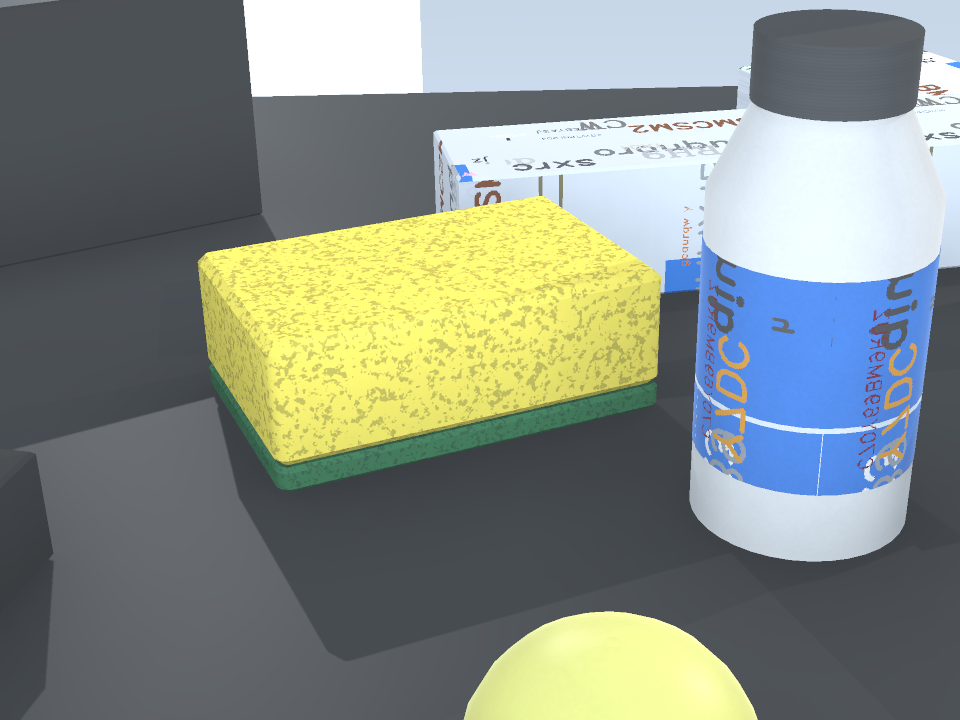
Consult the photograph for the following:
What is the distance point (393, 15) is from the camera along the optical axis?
61.38 inches

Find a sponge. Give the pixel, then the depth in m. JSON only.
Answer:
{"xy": [426, 337], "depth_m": 0.306}

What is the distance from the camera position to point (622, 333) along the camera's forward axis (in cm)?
32.7

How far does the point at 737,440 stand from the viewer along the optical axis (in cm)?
27.7

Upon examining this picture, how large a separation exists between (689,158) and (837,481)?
13.9 centimetres

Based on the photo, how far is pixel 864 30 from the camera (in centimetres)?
25.5

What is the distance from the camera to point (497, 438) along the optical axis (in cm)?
32.4

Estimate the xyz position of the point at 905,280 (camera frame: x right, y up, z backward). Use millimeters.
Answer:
(77, 14, -258)

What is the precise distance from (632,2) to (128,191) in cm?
404.7

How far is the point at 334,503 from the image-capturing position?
0.997 feet

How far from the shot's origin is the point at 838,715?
9.45 inches

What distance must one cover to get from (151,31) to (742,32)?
3.697 metres

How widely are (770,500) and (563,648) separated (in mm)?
99

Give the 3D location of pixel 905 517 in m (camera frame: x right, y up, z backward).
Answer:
(0.086, -0.032, -0.292)

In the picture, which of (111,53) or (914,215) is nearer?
(914,215)

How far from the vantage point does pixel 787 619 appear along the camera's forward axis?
0.867ft

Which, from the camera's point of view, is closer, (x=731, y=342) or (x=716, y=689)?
(x=716, y=689)

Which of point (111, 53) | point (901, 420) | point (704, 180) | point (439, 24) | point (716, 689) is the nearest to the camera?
point (716, 689)
